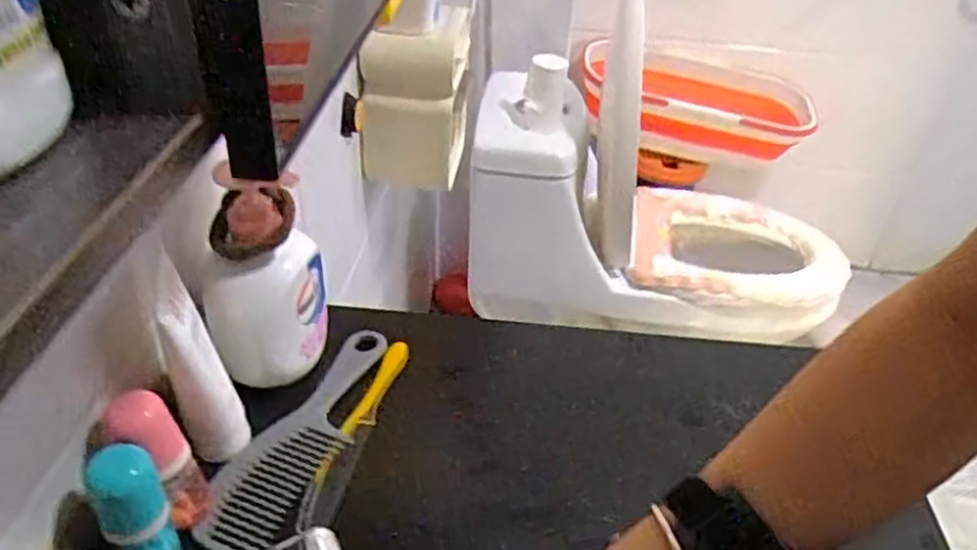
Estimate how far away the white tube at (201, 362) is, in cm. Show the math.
Edges: (160, 254), (243, 447)
Actual size parallel to the image plane ≈ 13.2 cm
Size in pixels = sqrt((243 - 160)^2 + (447 - 254)^2) = 210 px
Focal length ≈ 760 px
Depth = focal length * actual size / size in pixels = 760 * 13.2 / 210 = 47.8 cm
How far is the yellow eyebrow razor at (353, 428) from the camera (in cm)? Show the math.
Edges: (397, 341), (309, 528)
Actual size parallel to the image plane ≈ 14.9 cm
Size in pixels = sqrt((397 - 309)^2 + (528 - 341)^2) = 207 px
Depth = focal length * actual size / size in pixels = 760 * 14.9 / 207 = 54.7 cm
